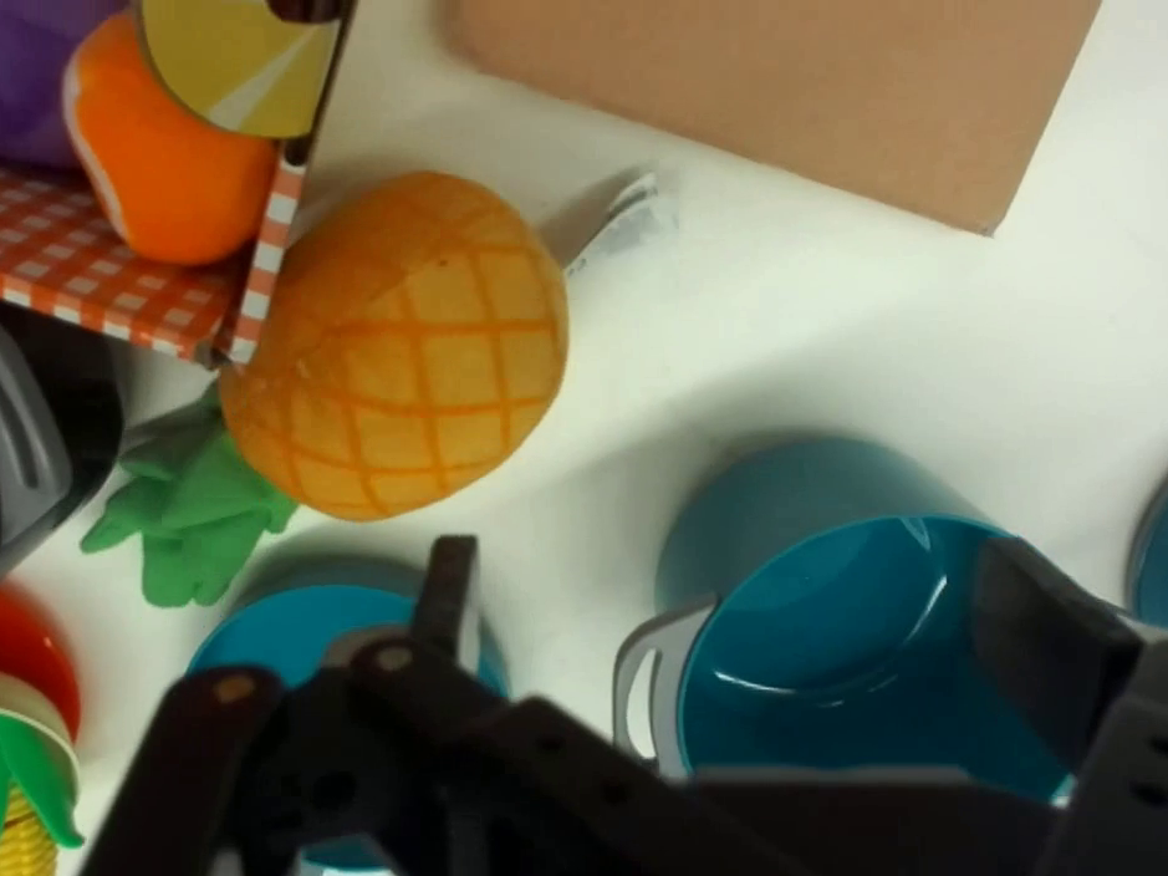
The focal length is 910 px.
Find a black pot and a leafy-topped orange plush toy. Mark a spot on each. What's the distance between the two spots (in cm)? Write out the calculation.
Black pot: at (11, 371), depth ≈ 20.7 cm
Leafy-topped orange plush toy: at (393, 390), depth ≈ 21.9 cm
Offset in the image plane ≈ 8.4 cm
Depth offset = 21.9 - 20.7 = 1.2 cm
Distance = √(offset in the image plane² + depth offset²) = √(8.4² + 1.2²) = 8.5 cm
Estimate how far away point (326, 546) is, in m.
0.314
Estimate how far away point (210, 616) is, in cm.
32.2
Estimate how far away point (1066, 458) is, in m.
0.309
